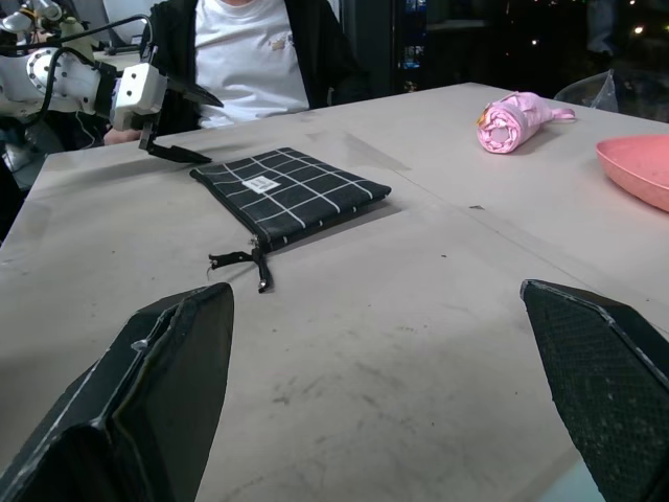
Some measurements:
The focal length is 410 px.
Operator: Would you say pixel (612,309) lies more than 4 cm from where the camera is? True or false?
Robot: true
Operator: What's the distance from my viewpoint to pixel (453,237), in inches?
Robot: 13.0 in
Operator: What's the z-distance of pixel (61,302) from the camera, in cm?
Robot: 29.5 cm
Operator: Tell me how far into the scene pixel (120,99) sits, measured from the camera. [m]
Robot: 0.450 m
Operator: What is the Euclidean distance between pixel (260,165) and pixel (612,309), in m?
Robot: 0.426 m
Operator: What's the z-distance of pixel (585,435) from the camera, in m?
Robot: 0.077 m
